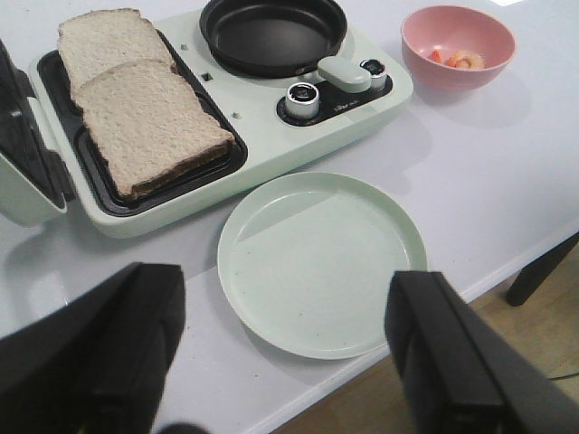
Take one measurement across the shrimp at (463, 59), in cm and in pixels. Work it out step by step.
Real span ≈ 4.5 cm
Edges: (448, 59), (483, 59)
Span in pixels = 483 - 448 = 35 px
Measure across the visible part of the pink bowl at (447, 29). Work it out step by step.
Real span ≈ 13.1 cm
Edges: (402, 48), (515, 48)
Span in pixels = 515 - 402 = 113 px
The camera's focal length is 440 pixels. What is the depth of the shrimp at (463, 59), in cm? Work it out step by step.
Depth = focal length · real span / span in pixels = 440 · 4.5 / 35 = 56.6 cm
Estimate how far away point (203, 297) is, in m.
0.38
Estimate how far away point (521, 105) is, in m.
0.55
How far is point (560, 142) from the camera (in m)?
0.51
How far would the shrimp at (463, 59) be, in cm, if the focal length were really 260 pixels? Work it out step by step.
Depth = focal length · real span / span in pixels = 260 · 4.5 / 35 = 33.4 cm
